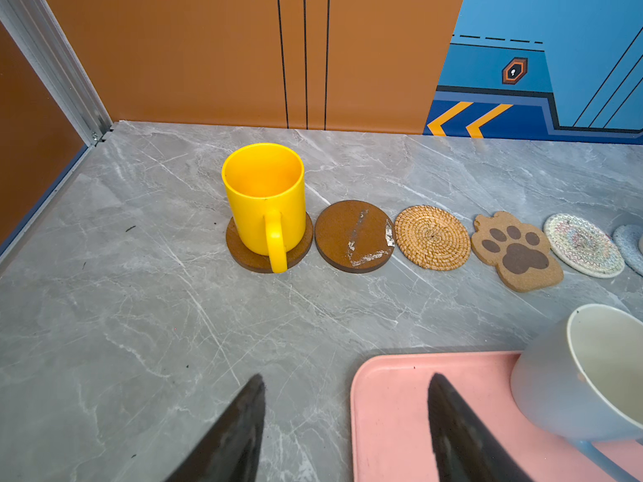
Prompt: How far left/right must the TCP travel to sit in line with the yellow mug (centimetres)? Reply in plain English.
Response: The side-to-side move that centers the gripper on the yellow mug is 7.4 centimeters to the left.

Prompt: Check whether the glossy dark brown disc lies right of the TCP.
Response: no

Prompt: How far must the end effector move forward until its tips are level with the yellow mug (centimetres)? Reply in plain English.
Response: Along the gripper's pointing direction, the yellow mug lies ahead of the fingertips by 18.6 centimeters.

